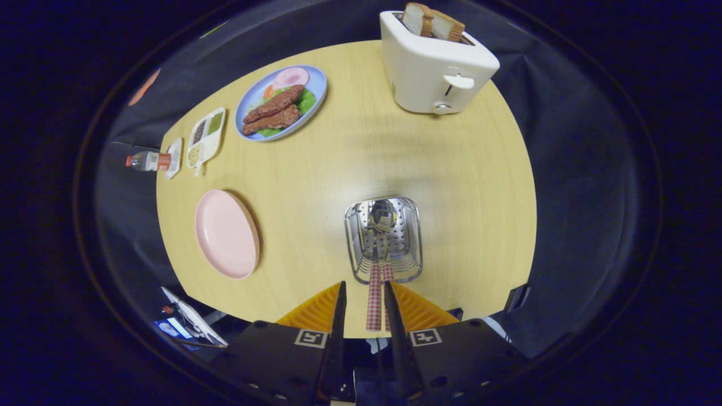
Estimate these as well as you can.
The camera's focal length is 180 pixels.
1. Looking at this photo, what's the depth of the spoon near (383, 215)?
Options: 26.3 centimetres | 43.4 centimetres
26.3 centimetres
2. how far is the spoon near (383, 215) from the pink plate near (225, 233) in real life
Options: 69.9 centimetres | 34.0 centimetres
34.0 centimetres
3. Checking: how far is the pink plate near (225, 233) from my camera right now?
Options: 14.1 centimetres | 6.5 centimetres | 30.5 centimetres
30.5 centimetres
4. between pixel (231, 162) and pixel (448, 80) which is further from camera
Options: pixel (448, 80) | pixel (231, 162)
pixel (231, 162)
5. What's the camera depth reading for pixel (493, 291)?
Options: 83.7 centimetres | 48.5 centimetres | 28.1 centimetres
28.1 centimetres
